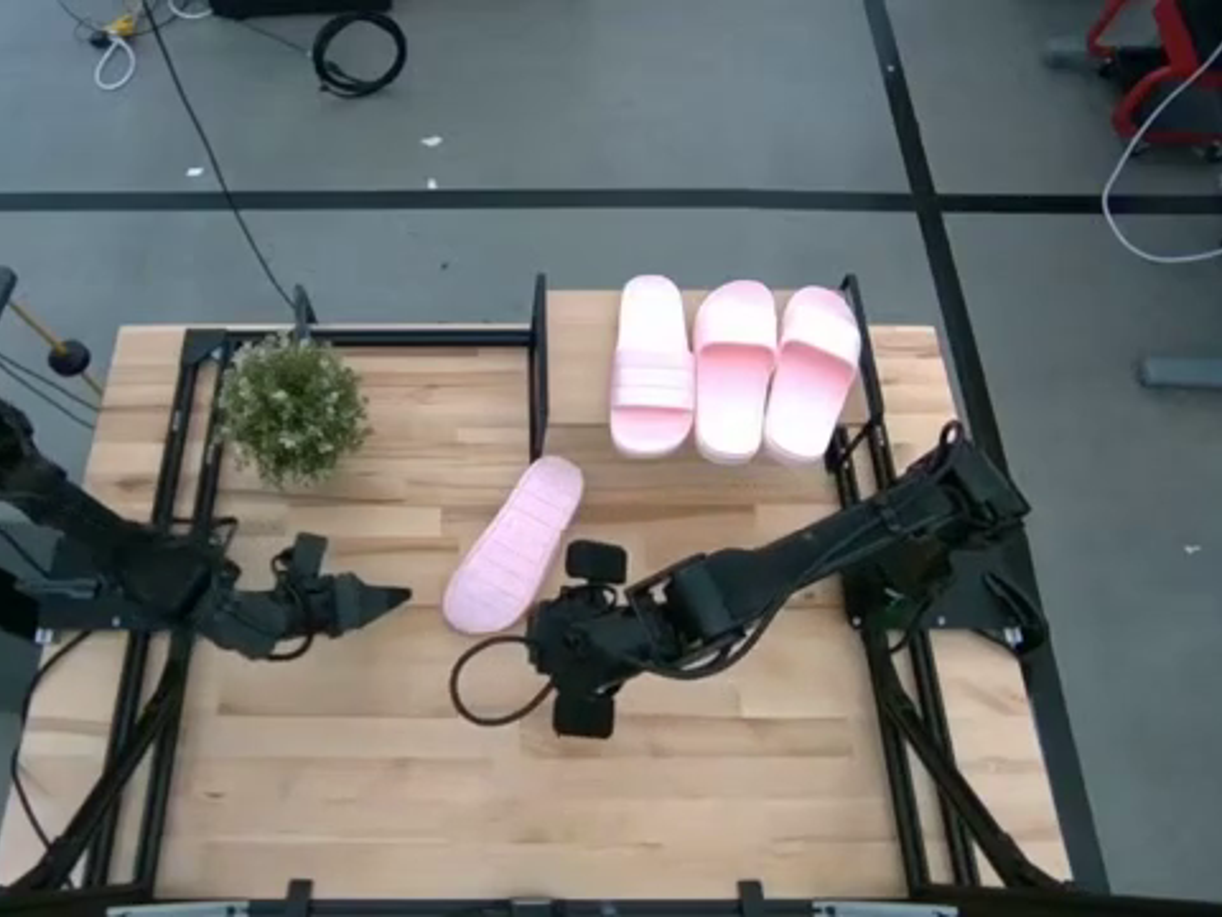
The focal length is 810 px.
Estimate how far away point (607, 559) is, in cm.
80.7
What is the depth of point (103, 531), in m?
0.75
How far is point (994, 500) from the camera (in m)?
0.66
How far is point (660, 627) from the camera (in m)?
0.66
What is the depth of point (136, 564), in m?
0.78
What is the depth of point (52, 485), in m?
0.71
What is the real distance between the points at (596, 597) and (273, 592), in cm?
34.3
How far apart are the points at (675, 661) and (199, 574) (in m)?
0.48
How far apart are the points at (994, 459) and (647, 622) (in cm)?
31.9
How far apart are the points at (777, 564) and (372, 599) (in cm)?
44.1
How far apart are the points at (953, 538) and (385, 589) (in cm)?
55.6
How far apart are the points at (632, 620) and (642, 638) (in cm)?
2.1
